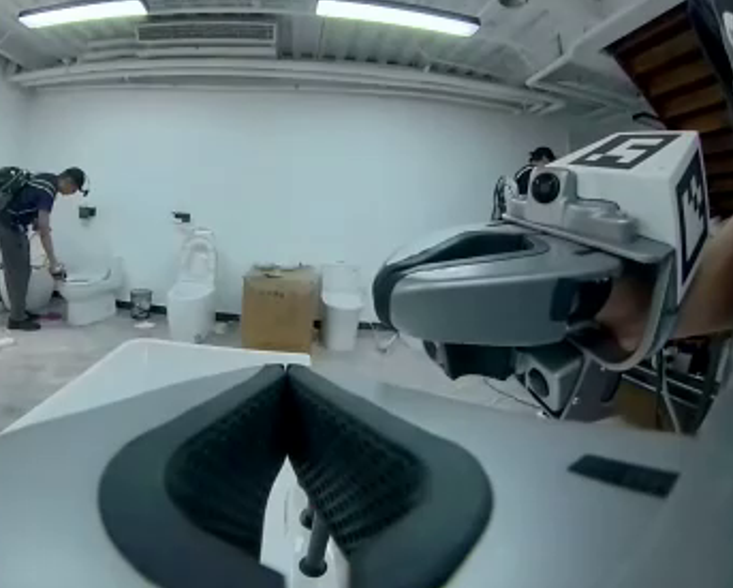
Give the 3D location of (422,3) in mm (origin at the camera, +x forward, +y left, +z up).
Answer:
(2138, -650, 2438)

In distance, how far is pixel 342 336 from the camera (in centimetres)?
322.2

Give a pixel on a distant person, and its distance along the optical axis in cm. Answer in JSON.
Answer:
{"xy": [24, 242], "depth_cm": 188.2}

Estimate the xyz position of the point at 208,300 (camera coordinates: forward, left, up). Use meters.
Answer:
(2.937, 1.511, -0.119)

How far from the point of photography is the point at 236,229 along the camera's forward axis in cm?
334.2

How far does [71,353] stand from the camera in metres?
2.029

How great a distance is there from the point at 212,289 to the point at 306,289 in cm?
106.5

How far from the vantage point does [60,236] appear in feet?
9.219

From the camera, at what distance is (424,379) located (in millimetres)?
2922

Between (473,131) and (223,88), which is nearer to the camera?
(223,88)

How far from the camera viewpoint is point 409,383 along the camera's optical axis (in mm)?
2841

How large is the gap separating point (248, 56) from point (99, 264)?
2987 millimetres

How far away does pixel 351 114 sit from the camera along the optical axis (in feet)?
10.884

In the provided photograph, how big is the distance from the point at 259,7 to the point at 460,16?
163.2 centimetres

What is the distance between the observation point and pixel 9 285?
6.195 ft

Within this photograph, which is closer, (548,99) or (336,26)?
(336,26)

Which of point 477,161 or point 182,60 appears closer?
point 182,60

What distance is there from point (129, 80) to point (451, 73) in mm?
3979
